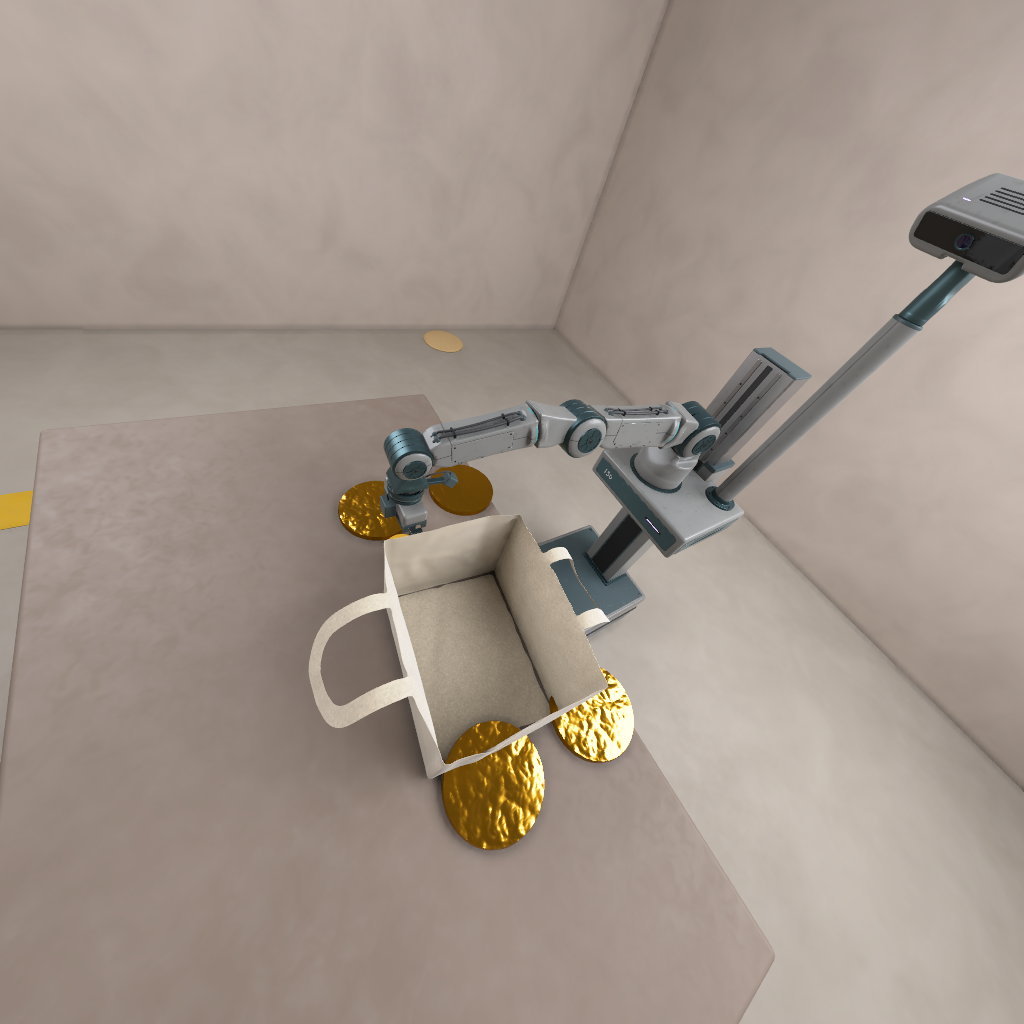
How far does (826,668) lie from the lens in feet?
6.50

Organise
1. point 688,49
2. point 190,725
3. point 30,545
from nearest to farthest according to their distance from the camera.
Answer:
point 190,725, point 30,545, point 688,49

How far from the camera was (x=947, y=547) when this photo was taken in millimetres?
1841

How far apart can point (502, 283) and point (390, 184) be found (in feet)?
3.56

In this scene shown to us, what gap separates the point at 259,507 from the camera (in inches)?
32.95

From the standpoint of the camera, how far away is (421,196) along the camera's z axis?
2373 millimetres

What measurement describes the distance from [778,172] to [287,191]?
271.1cm

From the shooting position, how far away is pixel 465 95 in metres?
2.11

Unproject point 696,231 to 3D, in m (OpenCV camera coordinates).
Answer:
(1.217, -1.850, 2.432)

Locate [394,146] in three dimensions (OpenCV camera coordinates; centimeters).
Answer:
(-67.9, -211.1, 213.0)

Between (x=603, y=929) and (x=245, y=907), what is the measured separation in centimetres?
50.7

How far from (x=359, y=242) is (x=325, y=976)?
122.99 inches

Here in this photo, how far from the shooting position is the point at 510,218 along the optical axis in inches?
107.99

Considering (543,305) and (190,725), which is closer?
(190,725)

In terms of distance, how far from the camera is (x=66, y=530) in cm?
70.3

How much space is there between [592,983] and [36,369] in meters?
3.11

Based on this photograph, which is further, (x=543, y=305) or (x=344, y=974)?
(x=543, y=305)

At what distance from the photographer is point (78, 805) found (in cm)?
49.9

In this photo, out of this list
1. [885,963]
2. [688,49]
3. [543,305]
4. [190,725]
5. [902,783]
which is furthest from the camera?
[543,305]

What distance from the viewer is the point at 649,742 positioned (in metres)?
1.50

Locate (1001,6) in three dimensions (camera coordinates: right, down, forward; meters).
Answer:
(1.832, -1.892, 1.380)

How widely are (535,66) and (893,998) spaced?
175.74 inches

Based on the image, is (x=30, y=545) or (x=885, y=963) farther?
(x=885, y=963)
